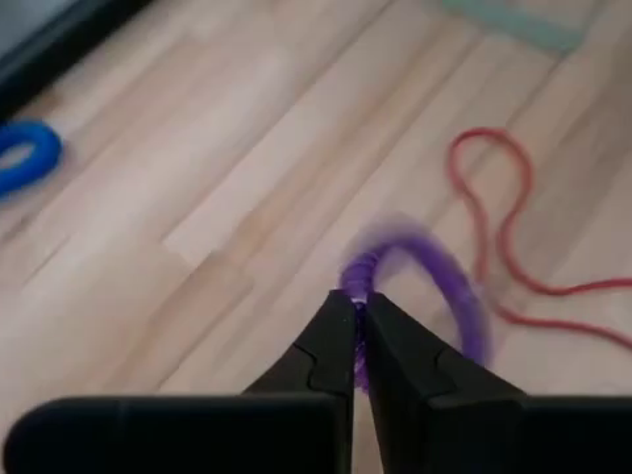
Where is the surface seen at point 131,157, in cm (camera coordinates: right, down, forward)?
(-9.4, -4.0, 21.7)

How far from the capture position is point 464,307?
0.161 meters

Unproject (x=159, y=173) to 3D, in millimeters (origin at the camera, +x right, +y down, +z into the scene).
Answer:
(-77, -31, 210)

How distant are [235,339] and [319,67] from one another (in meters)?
0.147

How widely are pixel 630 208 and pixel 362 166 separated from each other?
11.1 centimetres

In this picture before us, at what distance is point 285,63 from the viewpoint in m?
0.231

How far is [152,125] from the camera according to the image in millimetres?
224

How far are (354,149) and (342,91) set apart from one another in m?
0.037

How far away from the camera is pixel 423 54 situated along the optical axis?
0.221m

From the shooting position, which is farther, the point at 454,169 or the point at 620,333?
the point at 454,169

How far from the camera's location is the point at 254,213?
19.2cm

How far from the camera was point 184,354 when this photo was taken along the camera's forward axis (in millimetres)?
168

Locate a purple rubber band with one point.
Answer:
(423, 279)

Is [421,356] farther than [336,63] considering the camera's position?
No

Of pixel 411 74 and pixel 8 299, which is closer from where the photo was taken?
pixel 8 299

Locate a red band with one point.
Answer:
(504,245)

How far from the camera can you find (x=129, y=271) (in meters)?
0.188

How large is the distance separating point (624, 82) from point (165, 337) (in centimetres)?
23.7

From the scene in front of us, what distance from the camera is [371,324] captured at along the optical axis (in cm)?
8.6
